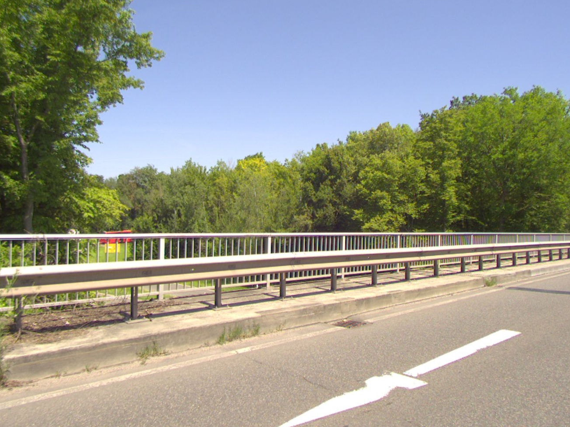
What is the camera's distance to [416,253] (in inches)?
379

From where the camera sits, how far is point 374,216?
37396 mm

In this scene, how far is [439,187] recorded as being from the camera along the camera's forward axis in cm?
3973

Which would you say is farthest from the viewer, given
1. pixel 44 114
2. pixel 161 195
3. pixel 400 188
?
pixel 161 195

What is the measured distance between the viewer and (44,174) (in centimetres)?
1260

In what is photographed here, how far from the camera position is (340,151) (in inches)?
1778

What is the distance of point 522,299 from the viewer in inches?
364

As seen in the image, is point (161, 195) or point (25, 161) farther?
point (161, 195)

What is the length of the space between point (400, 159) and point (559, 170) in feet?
41.5

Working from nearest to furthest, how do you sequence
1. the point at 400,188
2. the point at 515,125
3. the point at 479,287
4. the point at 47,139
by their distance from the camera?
1. the point at 479,287
2. the point at 47,139
3. the point at 400,188
4. the point at 515,125

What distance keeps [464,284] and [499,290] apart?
0.78 meters

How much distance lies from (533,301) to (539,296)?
72 centimetres

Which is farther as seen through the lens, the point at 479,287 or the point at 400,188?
the point at 400,188

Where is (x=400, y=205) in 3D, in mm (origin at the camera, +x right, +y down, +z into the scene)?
(9773, -652, 38758)

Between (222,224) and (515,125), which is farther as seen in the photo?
(222,224)

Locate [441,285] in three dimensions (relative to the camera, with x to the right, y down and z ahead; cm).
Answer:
(330, 148, 966)

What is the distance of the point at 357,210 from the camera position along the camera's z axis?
3837 centimetres

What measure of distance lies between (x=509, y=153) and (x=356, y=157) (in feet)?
42.9

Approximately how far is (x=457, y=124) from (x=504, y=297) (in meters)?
35.2

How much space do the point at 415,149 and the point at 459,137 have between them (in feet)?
19.2

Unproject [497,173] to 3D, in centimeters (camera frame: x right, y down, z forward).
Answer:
(1961, -358, 4294)

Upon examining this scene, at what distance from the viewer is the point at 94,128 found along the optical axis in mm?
14952

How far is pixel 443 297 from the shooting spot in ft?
30.5
